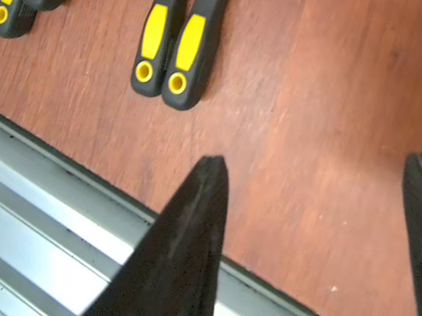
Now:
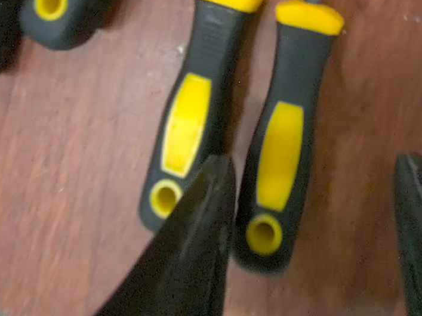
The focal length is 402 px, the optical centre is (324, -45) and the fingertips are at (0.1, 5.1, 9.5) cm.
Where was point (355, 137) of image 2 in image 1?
[244, 45]
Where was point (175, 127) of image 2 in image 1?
[149, 32]
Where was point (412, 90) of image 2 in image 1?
[277, 19]
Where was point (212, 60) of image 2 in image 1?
out of view
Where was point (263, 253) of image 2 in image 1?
[175, 93]
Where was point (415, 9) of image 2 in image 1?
out of view
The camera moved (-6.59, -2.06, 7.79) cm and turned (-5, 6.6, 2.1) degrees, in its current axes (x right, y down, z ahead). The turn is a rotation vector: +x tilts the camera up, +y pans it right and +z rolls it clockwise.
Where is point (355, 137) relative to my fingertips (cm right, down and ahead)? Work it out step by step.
Match in image 1: (244, 45)
Lens distortion: small
Corrected for the turn = (244, 45) rotated by (5, -6.6, -2.1) degrees = (199, 15)
Shift in x = 199 − 355 = -156 px
Pixels from centre = 199 − 324 = -125 px
Depth = (focal length × move right − pixels from centre × move ahead) ÷ shift = (402 × (-6.59) − (-125) × 7.79) ÷ (-156) = (-2649.18 − (-973.75)) ÷ (-156) = -1675.43 ÷ (-156) = 10.7 cm
Right of the camera ≈ 0.8 cm
Down from the camera ≈ 4.6 cm
Offset = (right, down, depth) − fingertips = (0.8, 4.6, 10.7) − (0.1, 5.1, 9.5) = (0.7, -0.5, 1.2) cm
Between the fingers? maybe
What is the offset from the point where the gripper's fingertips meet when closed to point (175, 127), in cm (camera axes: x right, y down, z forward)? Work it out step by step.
Match in image 1: (149, 32)
Lens distortion: small
Corrected for the turn = (149, 32) rotated by (5, -6.6, -2.1) degrees = (96, 7)
Shift in y = 7 − 127 = -120 px
Pixels from centre = 7 − (-45) = 52 px
Depth = (focal length × move down − pixels from centre × move ahead) ÷ shift = (402 × (-2.06) − 52 × 7.79) ÷ (-120) = (-828.12 − 405.08) ÷ (-120) = -1233.2 ÷ (-120) = 10.3 cm
Right of the camera ≈ -3.8 cm
Down from the camera ≈ 4.1 cm
Offset = (right, down, depth) − fingertips = (-3.8, 4.1, 10.3) − (0.1, 5.1, 9.5) = (-3.9, -1.0, 0.8) cm
Between the fingers? maybe
